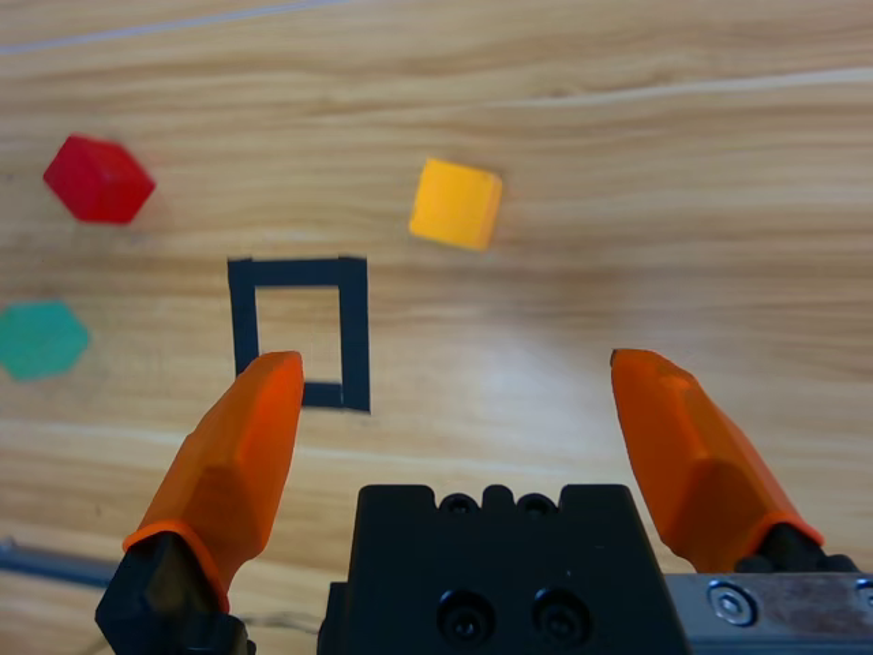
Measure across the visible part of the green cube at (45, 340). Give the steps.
Physical span ~ 5.6 cm
Edge pixels: (45, 302), (45, 377)
Span in the image = 377 - 302 = 75 px
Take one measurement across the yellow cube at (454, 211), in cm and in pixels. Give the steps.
Physical span ~ 4.0 cm
Edge pixels: (447, 243), (465, 167)
Span in the image = sqrt((465 - 447)**2 + (243 - 167)**2) = 78 px
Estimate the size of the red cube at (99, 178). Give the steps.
Physical span ~ 5.9 cm
Edge pixels: (73, 216), (122, 147)
Span in the image = sqrt((122 - 73)**2 + (216 - 147)**2) = 85 px
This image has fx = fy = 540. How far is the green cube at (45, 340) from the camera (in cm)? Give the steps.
Distance = focal length * physical span / span in the image = 540 * 5.6 / 75 = 40.3 cm
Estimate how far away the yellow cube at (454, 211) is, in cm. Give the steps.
Distance = focal length * physical span / span in the image = 540 * 4.0 / 78 = 27.7 cm
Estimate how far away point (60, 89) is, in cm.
38.0
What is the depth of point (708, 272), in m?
0.289
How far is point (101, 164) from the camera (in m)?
0.337
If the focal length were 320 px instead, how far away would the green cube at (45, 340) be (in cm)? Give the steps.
Distance = focal length * physical span / span in the image = 320 * 5.6 / 75 = 23.9 cm
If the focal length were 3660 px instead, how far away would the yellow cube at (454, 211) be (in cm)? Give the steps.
Distance = focal length * physical span / span in the image = 3660 * 4.0 / 78 = 187.7 cm
